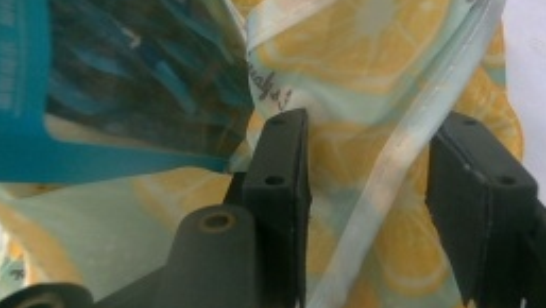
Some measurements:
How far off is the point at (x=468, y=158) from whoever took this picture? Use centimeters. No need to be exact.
8 cm
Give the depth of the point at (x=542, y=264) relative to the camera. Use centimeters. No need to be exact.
6 cm
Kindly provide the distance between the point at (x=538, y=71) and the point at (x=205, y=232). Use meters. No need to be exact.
0.19 m
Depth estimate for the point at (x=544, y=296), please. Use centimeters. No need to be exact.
6 cm
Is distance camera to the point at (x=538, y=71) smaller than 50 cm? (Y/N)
Y
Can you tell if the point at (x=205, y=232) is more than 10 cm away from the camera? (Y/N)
N
